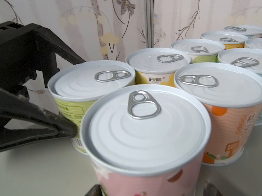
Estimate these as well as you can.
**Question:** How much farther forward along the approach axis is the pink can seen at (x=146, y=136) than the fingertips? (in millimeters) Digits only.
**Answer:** 5

